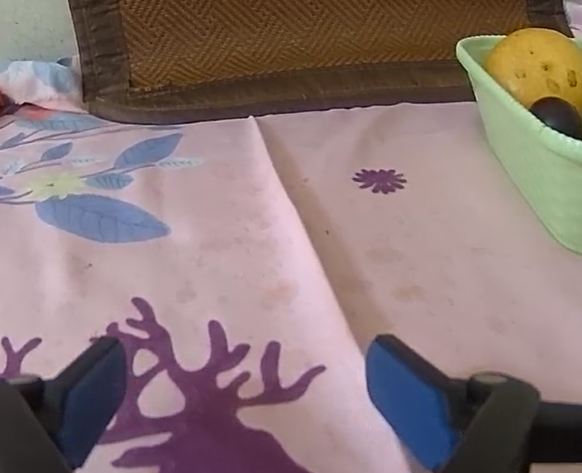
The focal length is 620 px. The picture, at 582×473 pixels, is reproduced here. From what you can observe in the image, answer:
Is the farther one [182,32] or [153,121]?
[182,32]

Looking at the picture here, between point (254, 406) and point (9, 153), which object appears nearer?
point (254, 406)

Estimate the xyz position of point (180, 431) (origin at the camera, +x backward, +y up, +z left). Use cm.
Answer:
(-16.6, -5.5, 3.1)

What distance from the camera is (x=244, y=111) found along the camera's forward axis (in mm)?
381

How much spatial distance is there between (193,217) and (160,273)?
4.1 cm

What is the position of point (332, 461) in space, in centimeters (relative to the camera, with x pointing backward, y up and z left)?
(-15.8, -6.0, -1.2)

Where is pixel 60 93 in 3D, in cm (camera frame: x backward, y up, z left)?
(-40.4, 10.0, 16.1)

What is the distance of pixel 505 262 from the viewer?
230 mm

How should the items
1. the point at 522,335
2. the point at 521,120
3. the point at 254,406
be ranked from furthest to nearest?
the point at 521,120
the point at 522,335
the point at 254,406

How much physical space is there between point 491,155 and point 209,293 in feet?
0.57

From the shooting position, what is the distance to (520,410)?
0.09 meters

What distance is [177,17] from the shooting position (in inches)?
16.79

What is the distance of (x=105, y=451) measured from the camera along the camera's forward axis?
0.16 m

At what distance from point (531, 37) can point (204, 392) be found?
0.780 ft

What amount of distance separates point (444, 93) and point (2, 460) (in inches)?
14.66

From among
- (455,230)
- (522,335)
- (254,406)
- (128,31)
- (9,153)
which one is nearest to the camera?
(254,406)

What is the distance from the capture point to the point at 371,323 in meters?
0.20

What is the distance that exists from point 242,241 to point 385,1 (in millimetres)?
274

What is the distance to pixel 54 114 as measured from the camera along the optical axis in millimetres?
397

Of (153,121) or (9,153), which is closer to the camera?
(9,153)

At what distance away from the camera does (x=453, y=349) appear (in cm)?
19.2

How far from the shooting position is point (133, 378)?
18.3 cm

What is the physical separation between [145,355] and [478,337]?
108 mm
